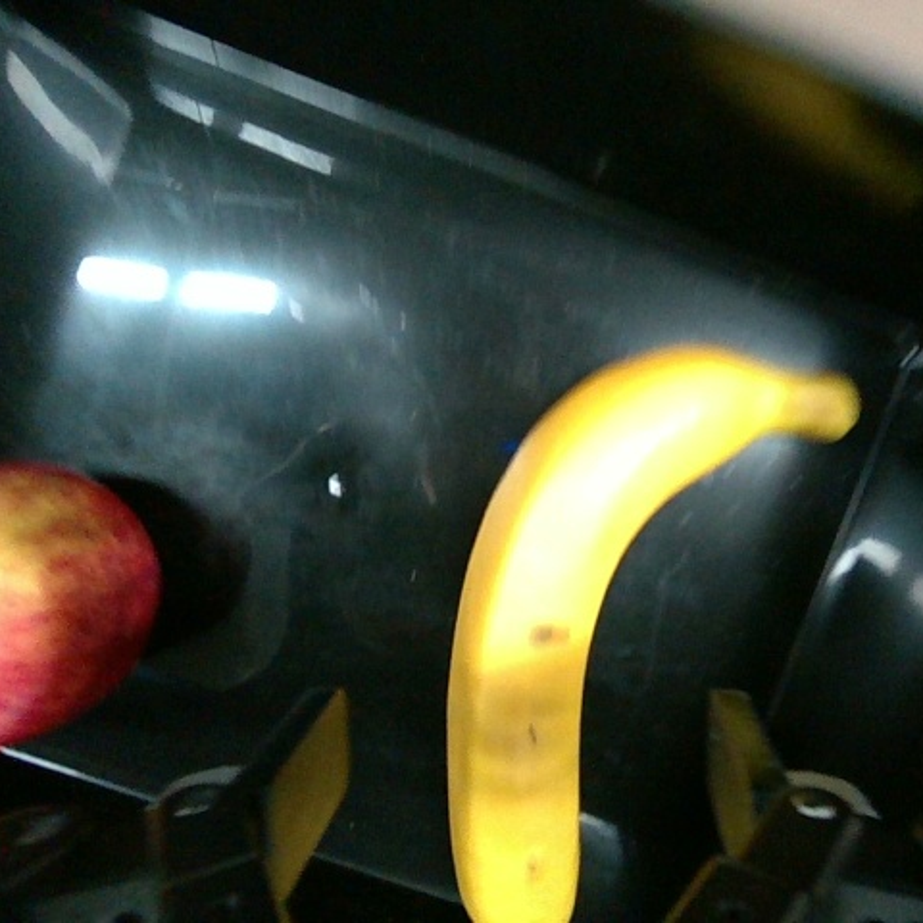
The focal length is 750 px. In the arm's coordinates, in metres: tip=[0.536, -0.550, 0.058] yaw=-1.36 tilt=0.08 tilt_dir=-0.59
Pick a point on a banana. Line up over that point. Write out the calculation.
Banana: pixel (658, 418)
Spot straight below the gripper: (526, 725)
Offset right in the picture ≈ 0.034 m
Offset up in the picture ≈ 0.073 m
Picture right, in the arm's axes = (cos(yaw), sin(yaw)) = (cos(-1.36), sin(-1.36)) = (0.209, -0.978)
Picture up, in the arm's axes = (-sin(yaw), cos(yaw)) = (0.978, 0.209)
Move = offset right · picture right + offset up · picture up = 0.034 · (0.209, -0.978) + 0.073 · (0.978, 0.209) = (0.079, -0.018) m
Goal = tip + move = (0.536, -0.550) + (0.079, -0.018) = (0.615, -0.568) m
Length of the move = √(0.079² + (-0.018)²) = 0.081 m
Already lined up (within 0.02 m)? 0.081 ≥ 0.02, so no
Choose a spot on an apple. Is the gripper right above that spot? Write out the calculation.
Apple: pixel (56, 575)
Spot straight below the gripper: (526, 725)
Offset right in the picture ≈ -0.103 m
Offset up in the picture ≈ 0.041 m
Picture right, in the arm's axes = (cos(yaw), sin(yaw)) = (cos(-1.36), sin(-1.36)) = (0.209, -0.978)
Picture up, in the arm's axes = (-sin(yaw), cos(yaw)) = (0.978, 0.209)
Move = offset right · picture right + offset up · picture up = -0.103 · (0.209, -0.978) + 0.041 · (0.978, 0.209) = (0.019, 0.109) m
Goal = tip + move = (0.536, -0.550) + (0.019, 0.109) = (0.555, -0.441) m
Length of the move = √(0.019² + 0.109²) = 0.111 m
Lined up (within 0.02 m)? 0.111 ≥ 0.02, so no
